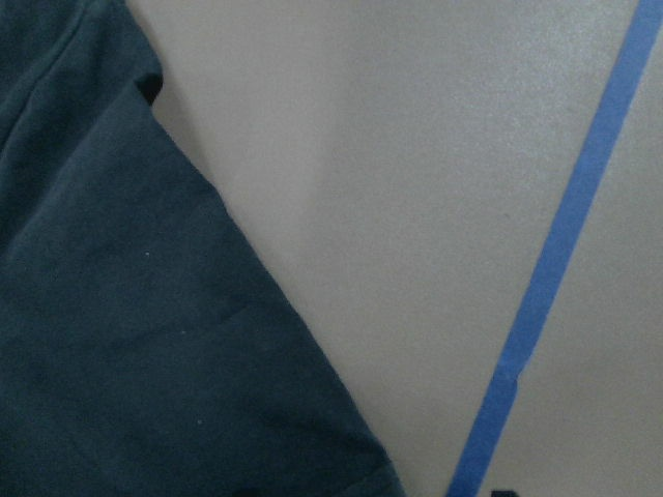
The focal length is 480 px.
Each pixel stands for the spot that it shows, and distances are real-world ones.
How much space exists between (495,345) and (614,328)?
41 millimetres

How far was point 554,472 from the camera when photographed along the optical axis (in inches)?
6.53

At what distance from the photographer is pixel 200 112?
0.191 metres

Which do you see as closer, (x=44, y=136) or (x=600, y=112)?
(x=600, y=112)

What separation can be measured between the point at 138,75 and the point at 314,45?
2.79 inches

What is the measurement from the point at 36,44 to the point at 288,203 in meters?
0.126

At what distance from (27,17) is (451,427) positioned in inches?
9.29

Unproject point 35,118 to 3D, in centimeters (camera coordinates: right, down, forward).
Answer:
(-11.9, -5.2, 19.2)

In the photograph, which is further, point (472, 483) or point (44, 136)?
point (44, 136)

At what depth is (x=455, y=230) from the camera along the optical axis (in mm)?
175

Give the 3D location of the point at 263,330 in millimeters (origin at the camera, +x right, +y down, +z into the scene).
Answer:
(-26, 32, 180)

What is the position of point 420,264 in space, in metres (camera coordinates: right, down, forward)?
(0.032, 0.006, 0.176)

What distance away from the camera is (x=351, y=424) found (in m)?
0.172

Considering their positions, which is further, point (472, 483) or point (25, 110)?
point (25, 110)

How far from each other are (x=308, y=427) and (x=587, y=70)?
16.3cm

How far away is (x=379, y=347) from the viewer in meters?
0.176

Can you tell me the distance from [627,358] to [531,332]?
0.033 meters

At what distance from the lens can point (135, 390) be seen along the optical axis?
18.5 cm

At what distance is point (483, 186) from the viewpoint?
174 millimetres

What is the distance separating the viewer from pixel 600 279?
0.167 m

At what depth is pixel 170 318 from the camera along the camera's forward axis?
18.5 cm
